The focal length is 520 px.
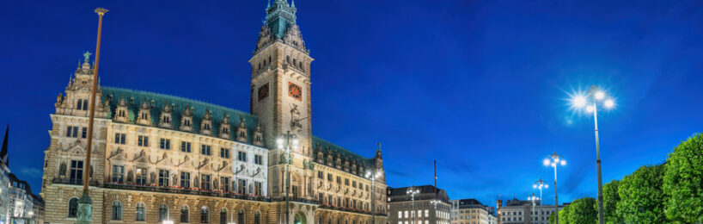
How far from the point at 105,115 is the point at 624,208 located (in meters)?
66.5

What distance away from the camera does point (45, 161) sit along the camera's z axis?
75.6m

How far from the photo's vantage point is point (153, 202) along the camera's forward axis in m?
76.5

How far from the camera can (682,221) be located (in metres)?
40.5

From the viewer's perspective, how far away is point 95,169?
234ft

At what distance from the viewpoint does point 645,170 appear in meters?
52.8

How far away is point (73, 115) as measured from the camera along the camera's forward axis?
232 feet

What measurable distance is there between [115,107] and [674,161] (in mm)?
71870

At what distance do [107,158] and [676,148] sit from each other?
68271 millimetres

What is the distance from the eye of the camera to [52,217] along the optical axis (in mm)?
66812

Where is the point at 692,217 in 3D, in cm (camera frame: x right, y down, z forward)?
(2427, 750, 3716)

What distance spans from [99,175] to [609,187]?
68.5 metres

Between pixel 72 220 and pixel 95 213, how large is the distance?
2921mm

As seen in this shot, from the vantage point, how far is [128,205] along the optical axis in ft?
242

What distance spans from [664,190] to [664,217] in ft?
26.8

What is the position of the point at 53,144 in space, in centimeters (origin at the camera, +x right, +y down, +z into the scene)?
(-3939, 426, 6900)

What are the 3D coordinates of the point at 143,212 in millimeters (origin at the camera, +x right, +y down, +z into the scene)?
(-30216, 14516, 75625)

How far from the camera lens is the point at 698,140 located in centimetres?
3784
